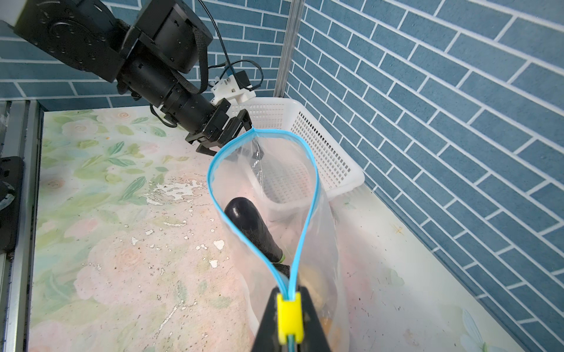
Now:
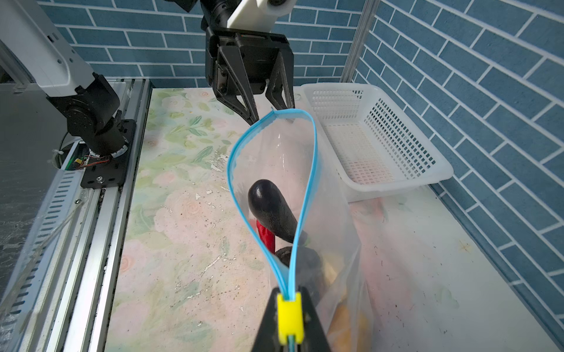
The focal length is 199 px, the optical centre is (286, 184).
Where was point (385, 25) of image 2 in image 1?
[308, 44]
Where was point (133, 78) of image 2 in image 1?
[9, 100]
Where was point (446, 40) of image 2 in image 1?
[359, 59]
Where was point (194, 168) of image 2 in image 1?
[124, 207]
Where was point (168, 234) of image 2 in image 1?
[101, 299]
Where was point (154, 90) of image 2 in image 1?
[47, 114]
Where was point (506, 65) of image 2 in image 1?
[404, 81]
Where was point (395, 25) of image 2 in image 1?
[317, 44]
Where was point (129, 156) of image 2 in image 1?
[19, 208]
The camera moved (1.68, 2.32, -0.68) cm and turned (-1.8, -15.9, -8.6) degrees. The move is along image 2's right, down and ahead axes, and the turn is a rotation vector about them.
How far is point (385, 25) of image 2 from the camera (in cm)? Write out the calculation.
Match in image 1: (308, 44)
Lens distortion: small, but non-square pixels can throw off triangulation
Depth ≈ 63.2 cm
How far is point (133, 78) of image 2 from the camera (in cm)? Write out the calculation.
Match in image 1: (9, 100)
Lens distortion: small, but non-square pixels can throw off triangulation
Depth ≈ 62.2 cm
